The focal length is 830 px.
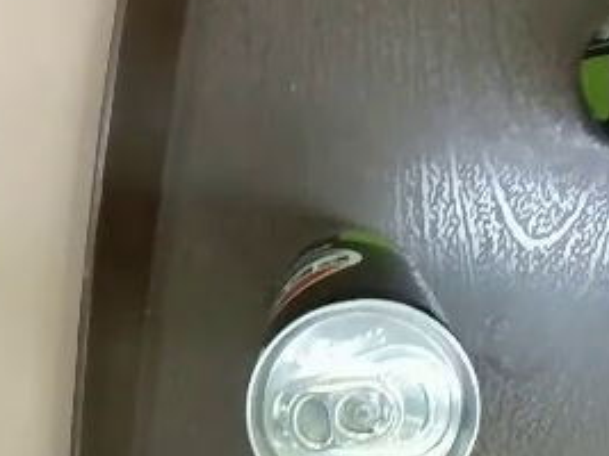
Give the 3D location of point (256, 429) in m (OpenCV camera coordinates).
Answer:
(-0.011, 0.044, 0.178)

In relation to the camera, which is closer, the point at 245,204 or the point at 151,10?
the point at 151,10

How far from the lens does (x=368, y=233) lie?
0.963ft

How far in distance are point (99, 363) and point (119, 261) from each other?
0.123 feet

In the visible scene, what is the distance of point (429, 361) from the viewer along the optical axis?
0.177 metres

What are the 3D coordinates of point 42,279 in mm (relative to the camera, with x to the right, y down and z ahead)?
(-98, 17, 300)

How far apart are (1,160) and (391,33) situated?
148mm

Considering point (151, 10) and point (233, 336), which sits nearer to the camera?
point (151, 10)

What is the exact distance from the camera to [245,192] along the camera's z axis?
29.3cm

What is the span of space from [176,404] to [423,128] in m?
0.136

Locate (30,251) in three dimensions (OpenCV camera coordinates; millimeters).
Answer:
(-102, 7, 299)

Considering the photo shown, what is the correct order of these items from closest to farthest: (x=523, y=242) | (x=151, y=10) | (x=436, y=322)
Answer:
(x=436, y=322)
(x=151, y=10)
(x=523, y=242)

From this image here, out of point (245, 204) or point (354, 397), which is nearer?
point (354, 397)

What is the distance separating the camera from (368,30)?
11.19 inches

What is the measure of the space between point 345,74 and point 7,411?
0.183 meters

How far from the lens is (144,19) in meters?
0.270

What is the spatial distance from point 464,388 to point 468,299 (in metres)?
0.121

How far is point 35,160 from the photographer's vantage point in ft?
0.964

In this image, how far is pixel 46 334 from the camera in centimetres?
30.3

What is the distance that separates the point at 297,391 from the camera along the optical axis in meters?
0.178

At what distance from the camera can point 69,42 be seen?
0.943ft

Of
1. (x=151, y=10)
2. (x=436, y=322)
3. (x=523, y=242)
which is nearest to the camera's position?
(x=436, y=322)

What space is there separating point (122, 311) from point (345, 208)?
87 millimetres
